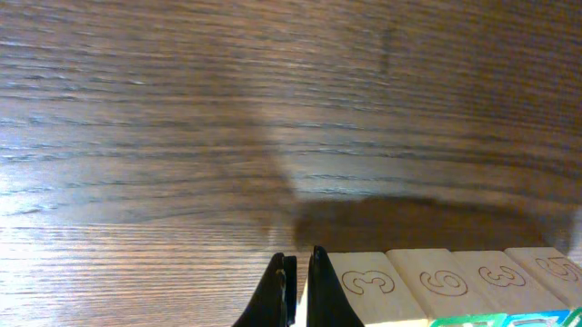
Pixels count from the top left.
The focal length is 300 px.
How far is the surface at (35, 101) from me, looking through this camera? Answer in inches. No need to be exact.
Roughly 3 in.
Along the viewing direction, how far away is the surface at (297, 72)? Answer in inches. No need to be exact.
Roughly 3 in.
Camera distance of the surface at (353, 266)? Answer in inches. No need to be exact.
Roughly 4 in.
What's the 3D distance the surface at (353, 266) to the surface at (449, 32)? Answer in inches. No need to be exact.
Roughly 3 in.
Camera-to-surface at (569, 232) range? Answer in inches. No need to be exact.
Roughly 5 in.
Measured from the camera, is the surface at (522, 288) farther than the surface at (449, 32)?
Yes.
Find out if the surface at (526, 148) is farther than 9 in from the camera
No.
